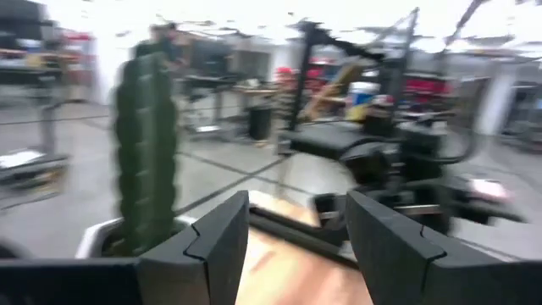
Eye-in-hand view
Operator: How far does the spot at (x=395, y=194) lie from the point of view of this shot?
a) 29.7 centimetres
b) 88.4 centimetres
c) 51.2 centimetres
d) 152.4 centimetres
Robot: a
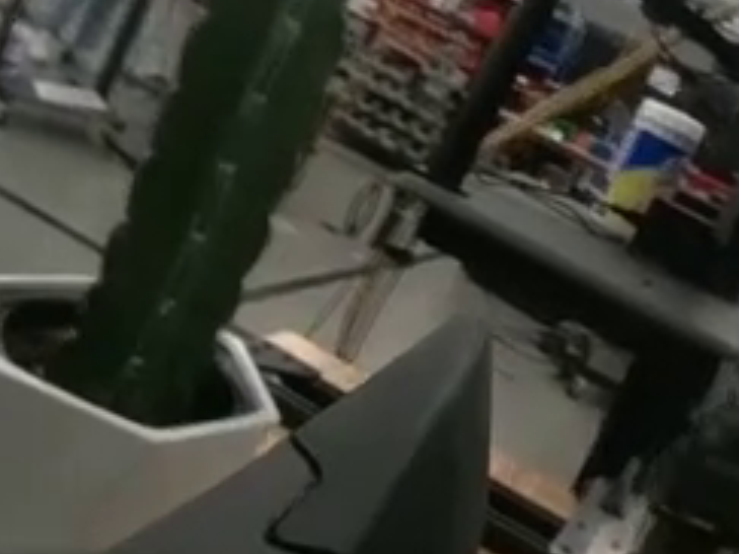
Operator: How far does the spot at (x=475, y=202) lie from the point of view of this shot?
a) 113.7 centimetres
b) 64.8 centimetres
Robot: a
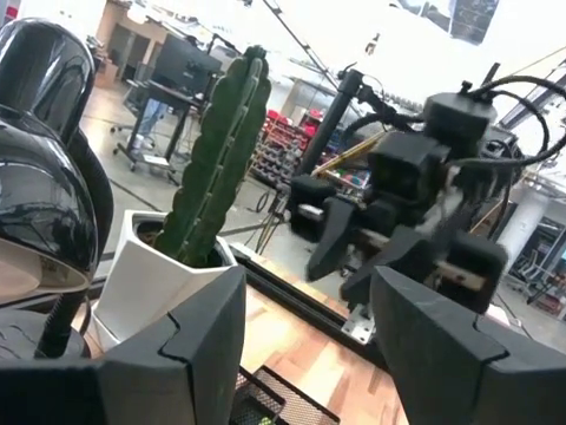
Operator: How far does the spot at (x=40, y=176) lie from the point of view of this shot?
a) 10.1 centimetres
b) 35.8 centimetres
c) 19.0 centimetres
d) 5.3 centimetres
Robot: c
